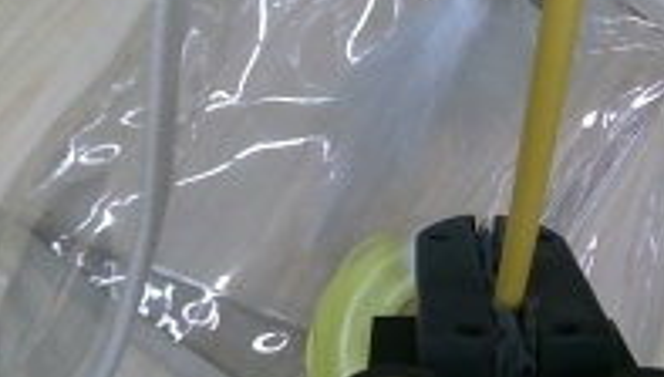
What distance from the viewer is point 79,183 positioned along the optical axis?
1.056 ft

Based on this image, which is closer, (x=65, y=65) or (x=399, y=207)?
(x=399, y=207)

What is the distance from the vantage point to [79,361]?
12.40 inches

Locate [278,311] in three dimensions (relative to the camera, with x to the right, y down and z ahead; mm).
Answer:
(-22, 52, 309)

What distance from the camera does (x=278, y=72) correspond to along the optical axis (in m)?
0.32

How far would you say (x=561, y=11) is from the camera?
0.262 feet

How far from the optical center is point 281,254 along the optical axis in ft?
1.03

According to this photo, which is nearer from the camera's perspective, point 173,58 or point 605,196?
point 605,196

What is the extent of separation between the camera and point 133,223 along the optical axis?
12.51 inches

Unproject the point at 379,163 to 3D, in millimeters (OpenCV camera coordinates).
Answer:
(21, -11, 314)

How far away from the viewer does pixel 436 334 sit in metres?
0.09

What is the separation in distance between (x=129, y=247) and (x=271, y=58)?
100 mm

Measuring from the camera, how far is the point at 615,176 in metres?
0.30

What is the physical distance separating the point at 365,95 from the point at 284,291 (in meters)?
0.09

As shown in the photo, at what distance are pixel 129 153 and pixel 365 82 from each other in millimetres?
104

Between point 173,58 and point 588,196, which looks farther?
point 173,58

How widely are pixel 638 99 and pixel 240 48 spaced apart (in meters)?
0.17

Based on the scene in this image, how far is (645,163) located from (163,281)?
212 millimetres

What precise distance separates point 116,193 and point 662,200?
0.766 ft

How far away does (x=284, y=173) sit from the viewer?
1.041 ft

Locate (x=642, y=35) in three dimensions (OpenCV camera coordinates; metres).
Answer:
(0.137, -0.068, 0.312)
